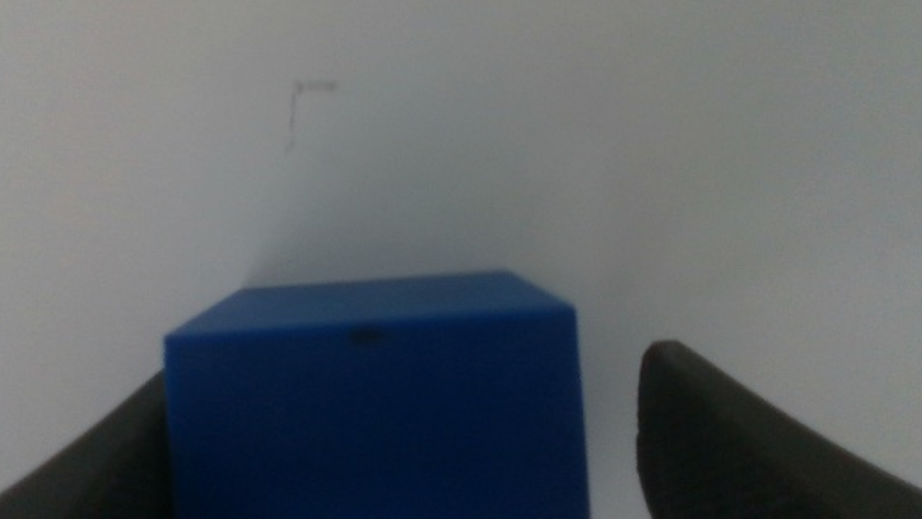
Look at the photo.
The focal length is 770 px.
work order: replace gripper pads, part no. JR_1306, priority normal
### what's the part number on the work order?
the part number is JR_1306.

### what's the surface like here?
it's a plain, smooth-looking greyish-white surface.

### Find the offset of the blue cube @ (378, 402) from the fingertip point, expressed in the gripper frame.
Left: 0.008 meters; up: 0.015 meters; back: 0.019 meters.

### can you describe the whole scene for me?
a blue, box-shaped block sits at the bottom of the view, with a dark gripper finger on either side of it. behind it is a plain greyish-white surface with a small dark corner-shaped mark on it. the image is dim and a bit out of focus.

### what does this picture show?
a blurry close-up of a blue block between two dark gripper fingers, over a plain pale surface.

